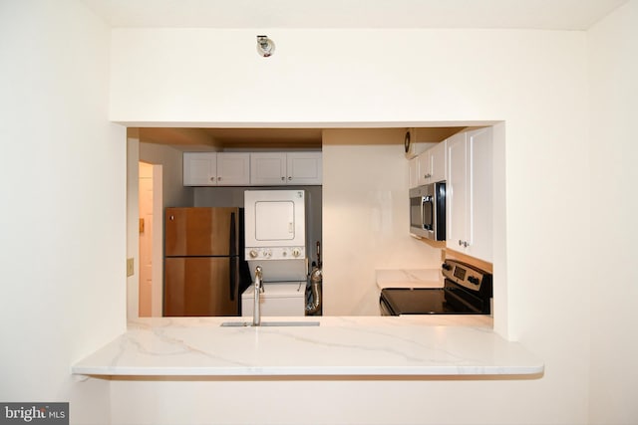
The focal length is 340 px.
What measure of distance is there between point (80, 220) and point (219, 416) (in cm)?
100

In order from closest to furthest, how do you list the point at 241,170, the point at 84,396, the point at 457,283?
the point at 84,396, the point at 457,283, the point at 241,170

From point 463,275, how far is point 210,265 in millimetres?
2226

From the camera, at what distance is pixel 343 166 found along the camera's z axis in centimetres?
332

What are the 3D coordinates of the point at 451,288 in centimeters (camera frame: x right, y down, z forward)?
(108, 62, 279)

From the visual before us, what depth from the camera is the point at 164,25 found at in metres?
1.43

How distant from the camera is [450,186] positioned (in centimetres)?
209

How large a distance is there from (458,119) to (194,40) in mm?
1166

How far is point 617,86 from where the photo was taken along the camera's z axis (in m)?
1.29

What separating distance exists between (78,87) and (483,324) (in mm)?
2151

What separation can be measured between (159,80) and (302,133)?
230 cm

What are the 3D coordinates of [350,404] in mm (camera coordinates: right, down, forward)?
(137, 842, 1497)

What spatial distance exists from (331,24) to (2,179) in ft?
4.14

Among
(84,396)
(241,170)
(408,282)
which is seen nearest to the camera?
(84,396)

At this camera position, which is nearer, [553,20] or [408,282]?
[553,20]

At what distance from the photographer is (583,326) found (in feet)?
4.75

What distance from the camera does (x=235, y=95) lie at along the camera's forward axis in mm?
1445

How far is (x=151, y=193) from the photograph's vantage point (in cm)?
388

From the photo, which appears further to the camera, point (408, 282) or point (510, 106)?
point (408, 282)

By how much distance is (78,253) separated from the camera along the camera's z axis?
1.26 m

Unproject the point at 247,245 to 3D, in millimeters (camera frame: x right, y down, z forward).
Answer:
(-707, 326, 3391)

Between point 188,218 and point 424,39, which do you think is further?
point 188,218

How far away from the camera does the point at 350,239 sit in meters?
3.31
